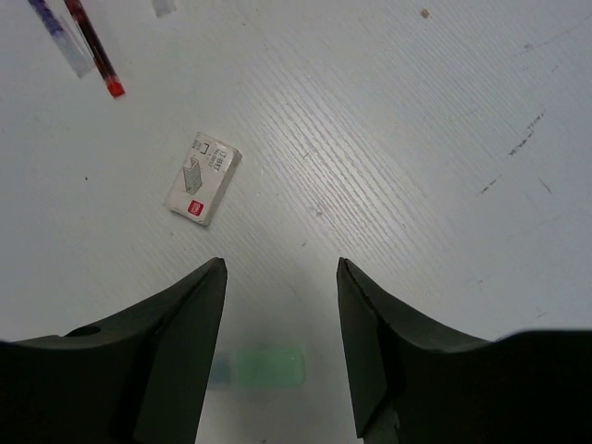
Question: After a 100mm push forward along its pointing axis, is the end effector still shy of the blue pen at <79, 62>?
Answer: yep

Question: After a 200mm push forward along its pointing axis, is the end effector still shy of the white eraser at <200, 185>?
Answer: nope

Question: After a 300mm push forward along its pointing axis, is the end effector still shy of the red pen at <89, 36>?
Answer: nope

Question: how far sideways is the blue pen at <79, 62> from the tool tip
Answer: Seen from the wrist camera, the blue pen at <79, 62> is offset from the fingertips by 150mm to the left.

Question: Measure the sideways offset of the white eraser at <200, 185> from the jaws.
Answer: The side-to-side move that centers the gripper on the white eraser at <200, 185> is 56mm to the left.

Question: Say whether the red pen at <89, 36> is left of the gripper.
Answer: yep

